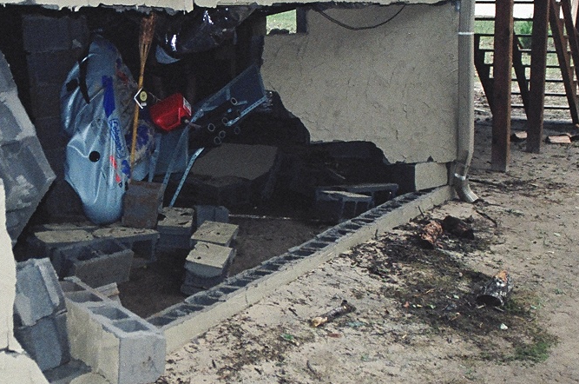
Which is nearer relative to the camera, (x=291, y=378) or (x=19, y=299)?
(x=19, y=299)

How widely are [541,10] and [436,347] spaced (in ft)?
25.1

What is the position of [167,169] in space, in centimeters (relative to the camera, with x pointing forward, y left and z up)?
(975, 125, 22)

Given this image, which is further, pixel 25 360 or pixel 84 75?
pixel 84 75

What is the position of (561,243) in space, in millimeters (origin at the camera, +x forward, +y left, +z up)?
(8956, -2414, -471)

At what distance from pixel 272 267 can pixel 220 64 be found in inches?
162

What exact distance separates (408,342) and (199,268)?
62.1 inches

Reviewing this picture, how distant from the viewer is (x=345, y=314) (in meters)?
6.87

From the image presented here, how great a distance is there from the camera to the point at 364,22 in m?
10.0

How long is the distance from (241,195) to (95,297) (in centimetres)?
462

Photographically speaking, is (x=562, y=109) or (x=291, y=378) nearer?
(x=291, y=378)

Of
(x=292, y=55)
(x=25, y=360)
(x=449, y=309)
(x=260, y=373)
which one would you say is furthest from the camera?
(x=292, y=55)

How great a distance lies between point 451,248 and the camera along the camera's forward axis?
8.71m

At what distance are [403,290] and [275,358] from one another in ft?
6.03

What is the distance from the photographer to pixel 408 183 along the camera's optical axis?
10.3 meters

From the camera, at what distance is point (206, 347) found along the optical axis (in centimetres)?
591

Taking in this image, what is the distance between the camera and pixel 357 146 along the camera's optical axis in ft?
34.5

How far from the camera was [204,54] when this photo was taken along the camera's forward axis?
34.8ft

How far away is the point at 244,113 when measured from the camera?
1022 cm

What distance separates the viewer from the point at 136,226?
7.70m

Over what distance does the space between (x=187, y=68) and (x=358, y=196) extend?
8.14 feet

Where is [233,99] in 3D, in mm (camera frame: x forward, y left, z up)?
(10366, 612, 985)

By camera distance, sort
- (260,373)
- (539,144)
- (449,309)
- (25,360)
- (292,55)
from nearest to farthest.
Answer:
(25,360) → (260,373) → (449,309) → (292,55) → (539,144)
